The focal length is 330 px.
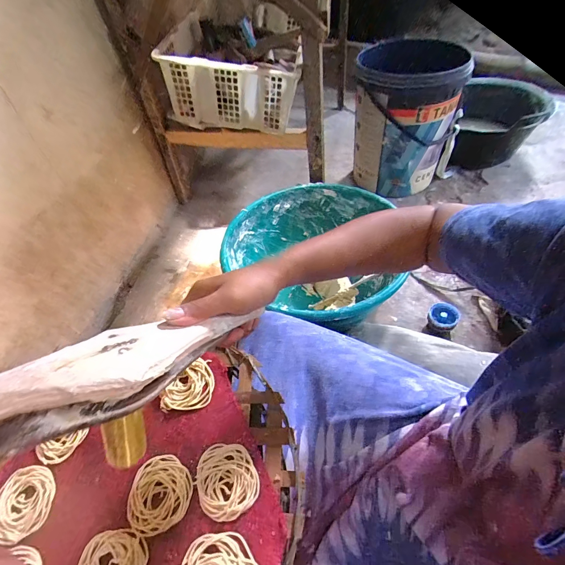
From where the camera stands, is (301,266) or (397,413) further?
(397,413)

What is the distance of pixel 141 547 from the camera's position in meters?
0.336

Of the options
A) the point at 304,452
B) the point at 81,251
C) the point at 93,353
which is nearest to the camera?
the point at 93,353

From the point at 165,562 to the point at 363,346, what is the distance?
0.378 m

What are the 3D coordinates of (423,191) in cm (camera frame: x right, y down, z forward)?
(47.7, -30.7, 110.9)

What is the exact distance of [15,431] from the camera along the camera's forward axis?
0.723 ft

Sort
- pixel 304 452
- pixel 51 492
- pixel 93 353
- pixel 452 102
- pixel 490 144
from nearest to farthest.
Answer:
1. pixel 93 353
2. pixel 51 492
3. pixel 304 452
4. pixel 452 102
5. pixel 490 144

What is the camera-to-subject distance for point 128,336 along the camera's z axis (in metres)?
0.265

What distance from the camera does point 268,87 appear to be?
790 millimetres

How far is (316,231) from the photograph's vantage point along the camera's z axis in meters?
0.984

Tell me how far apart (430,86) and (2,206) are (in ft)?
3.237

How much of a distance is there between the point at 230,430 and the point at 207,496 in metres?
0.069

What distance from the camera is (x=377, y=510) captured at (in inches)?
15.77

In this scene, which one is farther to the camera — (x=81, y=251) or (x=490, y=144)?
(x=490, y=144)

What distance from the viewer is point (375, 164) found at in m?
1.040

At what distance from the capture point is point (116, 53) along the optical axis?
2.563ft

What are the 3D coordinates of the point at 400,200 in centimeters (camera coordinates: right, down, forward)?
(39.7, -27.5, 110.1)

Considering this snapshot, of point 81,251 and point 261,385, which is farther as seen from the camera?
point 81,251

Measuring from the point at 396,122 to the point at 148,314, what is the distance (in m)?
0.839

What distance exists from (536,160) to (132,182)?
1.375 metres

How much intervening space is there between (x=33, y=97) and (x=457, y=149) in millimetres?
1147

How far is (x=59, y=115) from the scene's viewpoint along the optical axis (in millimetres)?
653

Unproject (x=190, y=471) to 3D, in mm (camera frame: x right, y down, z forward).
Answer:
(-105, 216, 374)
